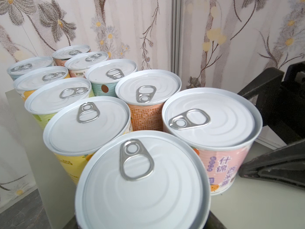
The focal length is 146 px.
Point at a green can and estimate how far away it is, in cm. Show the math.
Pixel: (141, 199)
Edge pixels: (75, 196), (210, 196)
Size in pixels = 210 − 75 = 135 px
Physical size ≈ 7.2 cm
Depth = focal length × physical size / size in pixels = 146 × 7.2 / 135 = 7.8 cm
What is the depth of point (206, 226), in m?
0.08
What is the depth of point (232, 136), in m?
0.10
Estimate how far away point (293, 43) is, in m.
0.46
